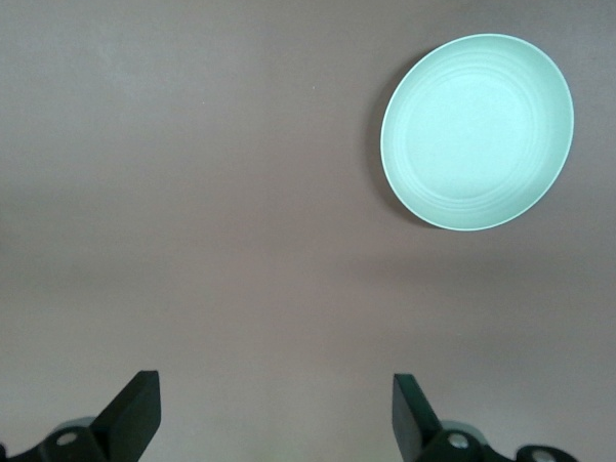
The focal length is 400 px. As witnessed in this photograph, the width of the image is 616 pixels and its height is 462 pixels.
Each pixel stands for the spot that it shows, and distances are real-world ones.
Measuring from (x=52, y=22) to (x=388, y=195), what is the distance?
0.443 metres

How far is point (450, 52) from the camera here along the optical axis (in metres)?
0.449

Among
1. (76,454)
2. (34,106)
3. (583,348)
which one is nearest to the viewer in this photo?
(76,454)

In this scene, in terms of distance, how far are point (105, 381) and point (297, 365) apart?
0.294 meters

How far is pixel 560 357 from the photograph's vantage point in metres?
0.569

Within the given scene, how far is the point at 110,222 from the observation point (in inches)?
20.46

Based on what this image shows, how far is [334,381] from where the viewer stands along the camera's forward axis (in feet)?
1.919

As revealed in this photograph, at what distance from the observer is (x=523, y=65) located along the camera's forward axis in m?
0.453

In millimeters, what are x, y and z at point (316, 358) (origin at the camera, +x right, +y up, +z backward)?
(12, -185, -574)

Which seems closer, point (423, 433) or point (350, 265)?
point (423, 433)

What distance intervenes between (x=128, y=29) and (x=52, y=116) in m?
0.143

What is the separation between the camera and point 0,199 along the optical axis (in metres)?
0.513

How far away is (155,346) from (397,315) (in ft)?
1.153

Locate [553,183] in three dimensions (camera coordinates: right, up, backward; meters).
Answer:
(0.310, 0.060, -0.499)

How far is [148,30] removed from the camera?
1.491 feet

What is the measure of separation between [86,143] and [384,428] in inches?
23.11

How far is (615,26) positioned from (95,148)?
62.5cm

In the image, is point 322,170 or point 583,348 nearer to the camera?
point 322,170

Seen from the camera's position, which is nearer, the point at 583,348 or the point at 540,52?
the point at 540,52

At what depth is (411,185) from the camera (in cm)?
49.4

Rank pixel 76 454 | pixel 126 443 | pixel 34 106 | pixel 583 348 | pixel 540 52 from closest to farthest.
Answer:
pixel 76 454, pixel 126 443, pixel 540 52, pixel 34 106, pixel 583 348

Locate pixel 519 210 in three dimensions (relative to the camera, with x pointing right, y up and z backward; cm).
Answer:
(26.1, 2.5, -49.0)

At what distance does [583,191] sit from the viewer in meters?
0.501
